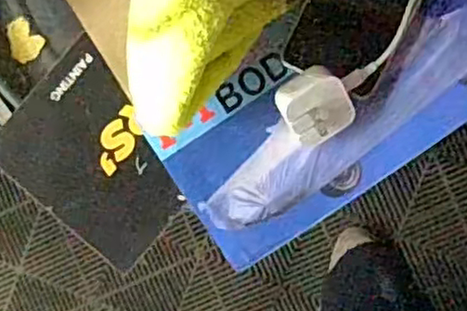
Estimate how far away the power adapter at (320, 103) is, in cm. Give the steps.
Edge pixels: (297, 74), (333, 137)
True size ≈ 5.4 cm
Size in pixels = √((333 − 297)² + (137 − 74)²) = 73 px
Focal length ≈ 660 px
Depth = focal length × true size / size in pixels = 660 × 5.4 / 73 = 48.8 cm
